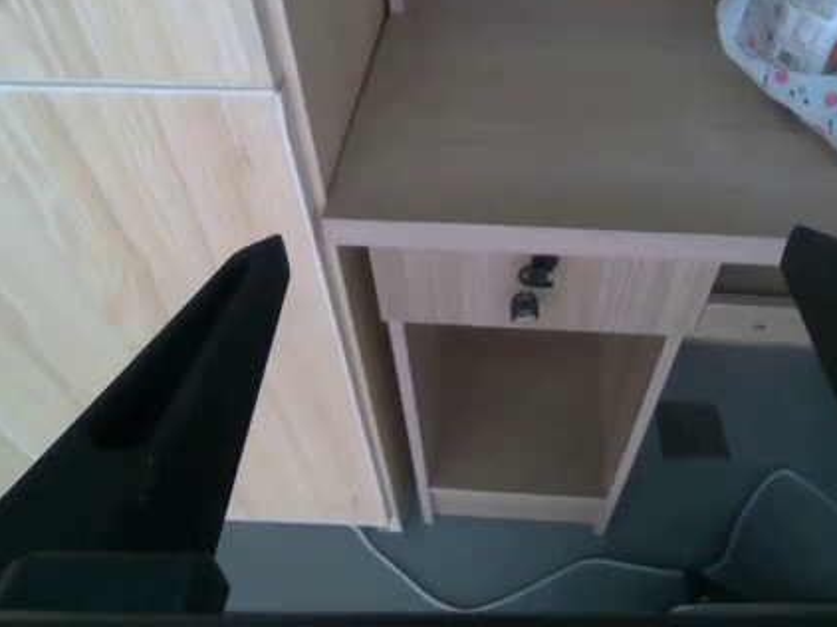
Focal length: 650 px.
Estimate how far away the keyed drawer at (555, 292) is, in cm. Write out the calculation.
Physical span ~ 28.9 cm
Opposite edges: (376, 285), (705, 298)
Apparent span = sqrt((705 - 376)**2 + (298 - 285)**2) = 329 px
Depth = focal length * physical span / apparent span = 650 * 28.9 / 329 = 57.1 cm
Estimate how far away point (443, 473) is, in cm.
96.3
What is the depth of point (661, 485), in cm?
106.7
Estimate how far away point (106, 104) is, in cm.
42.7
